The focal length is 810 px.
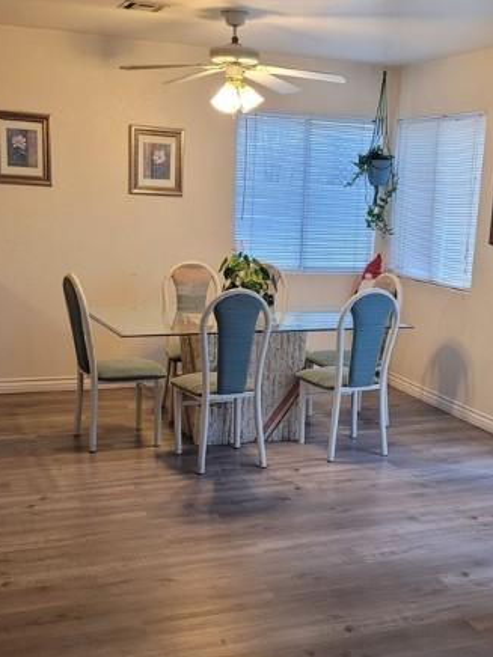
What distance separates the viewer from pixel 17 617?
2.81 metres

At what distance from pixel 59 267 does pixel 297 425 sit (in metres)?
2.08

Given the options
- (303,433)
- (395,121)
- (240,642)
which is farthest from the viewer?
(395,121)

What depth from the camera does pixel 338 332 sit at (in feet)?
15.2

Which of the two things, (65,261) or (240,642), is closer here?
(240,642)

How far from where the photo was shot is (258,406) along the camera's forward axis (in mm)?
4501

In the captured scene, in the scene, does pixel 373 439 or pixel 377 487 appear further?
pixel 373 439

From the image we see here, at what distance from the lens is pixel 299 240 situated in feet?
21.3

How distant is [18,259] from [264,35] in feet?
7.30

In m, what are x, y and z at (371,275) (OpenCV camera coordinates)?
(0.91, -0.38, 5.90)

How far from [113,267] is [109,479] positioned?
7.11 feet

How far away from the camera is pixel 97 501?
3.90 m

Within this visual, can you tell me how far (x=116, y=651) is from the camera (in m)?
2.61

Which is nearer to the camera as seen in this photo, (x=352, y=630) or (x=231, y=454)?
(x=352, y=630)

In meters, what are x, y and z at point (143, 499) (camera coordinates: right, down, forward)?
(-0.50, 0.84, 3.94)

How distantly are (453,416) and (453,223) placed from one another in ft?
4.51

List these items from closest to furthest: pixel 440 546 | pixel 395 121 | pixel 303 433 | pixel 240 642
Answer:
pixel 240 642
pixel 440 546
pixel 303 433
pixel 395 121

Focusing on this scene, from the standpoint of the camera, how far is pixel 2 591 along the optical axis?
299 cm

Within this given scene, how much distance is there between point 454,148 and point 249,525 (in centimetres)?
337

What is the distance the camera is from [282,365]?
16.6 feet

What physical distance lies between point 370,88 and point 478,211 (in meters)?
1.57

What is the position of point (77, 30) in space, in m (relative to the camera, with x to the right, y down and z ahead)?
(-1.10, -1.95, 5.54)

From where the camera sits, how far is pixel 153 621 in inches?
110
